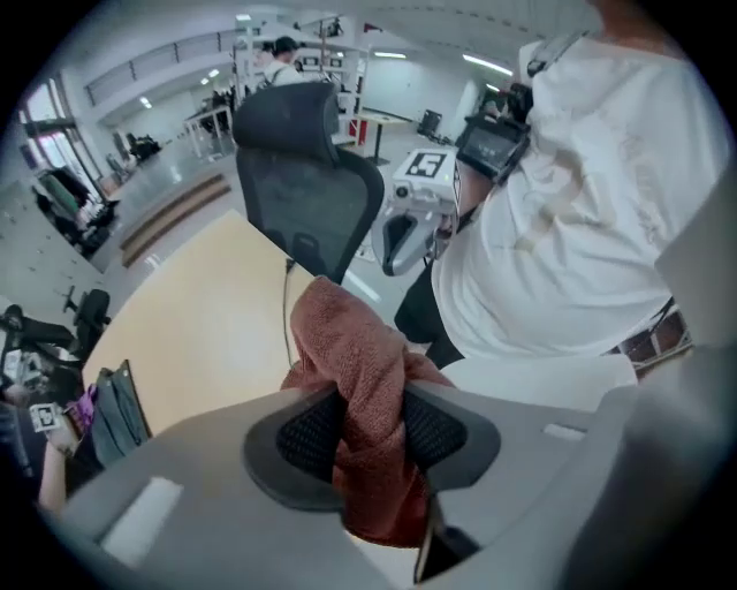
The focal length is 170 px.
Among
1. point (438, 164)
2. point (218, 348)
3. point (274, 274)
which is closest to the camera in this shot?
point (438, 164)

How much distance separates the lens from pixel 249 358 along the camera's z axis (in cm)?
33.7

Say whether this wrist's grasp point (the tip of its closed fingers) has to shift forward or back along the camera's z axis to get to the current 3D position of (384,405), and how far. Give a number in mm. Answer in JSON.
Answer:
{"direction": "back", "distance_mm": 29}

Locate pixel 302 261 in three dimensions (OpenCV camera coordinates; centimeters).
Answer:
(-21.5, -10.4, 53.6)

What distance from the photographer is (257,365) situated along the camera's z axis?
333 millimetres

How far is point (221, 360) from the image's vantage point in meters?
0.32

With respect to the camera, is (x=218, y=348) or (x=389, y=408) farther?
(x=218, y=348)

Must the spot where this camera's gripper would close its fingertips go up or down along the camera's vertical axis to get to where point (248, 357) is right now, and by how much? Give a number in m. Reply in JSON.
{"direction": "down", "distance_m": 0.095}

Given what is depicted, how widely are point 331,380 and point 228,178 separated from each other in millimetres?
3302

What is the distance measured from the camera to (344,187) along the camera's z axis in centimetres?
35.4

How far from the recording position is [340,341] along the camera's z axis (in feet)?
0.32

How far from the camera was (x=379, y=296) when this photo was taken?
1392 millimetres

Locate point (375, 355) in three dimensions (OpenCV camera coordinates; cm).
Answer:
(0.4, 3.5, 9.4)

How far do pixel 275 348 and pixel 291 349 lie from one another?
0.126ft

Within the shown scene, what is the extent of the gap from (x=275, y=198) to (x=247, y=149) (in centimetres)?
18.7

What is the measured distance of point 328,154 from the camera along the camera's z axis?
0.29 metres

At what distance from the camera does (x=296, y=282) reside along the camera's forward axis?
1.457ft

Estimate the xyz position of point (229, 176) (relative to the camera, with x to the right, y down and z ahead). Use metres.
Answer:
(-2.116, -1.772, 1.926)

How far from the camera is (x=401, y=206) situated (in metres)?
0.24

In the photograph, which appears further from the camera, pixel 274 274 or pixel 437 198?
pixel 274 274

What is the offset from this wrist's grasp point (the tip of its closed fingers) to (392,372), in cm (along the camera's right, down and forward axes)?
(0.5, -0.8, -1.8)

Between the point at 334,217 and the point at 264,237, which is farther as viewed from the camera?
the point at 264,237

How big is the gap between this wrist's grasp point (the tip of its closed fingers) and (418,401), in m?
0.03

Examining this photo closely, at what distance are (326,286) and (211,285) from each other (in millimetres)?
516

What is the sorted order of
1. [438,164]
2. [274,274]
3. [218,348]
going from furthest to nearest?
1. [274,274]
2. [218,348]
3. [438,164]

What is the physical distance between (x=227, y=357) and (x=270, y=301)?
6.80 inches

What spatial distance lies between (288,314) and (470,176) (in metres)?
0.48
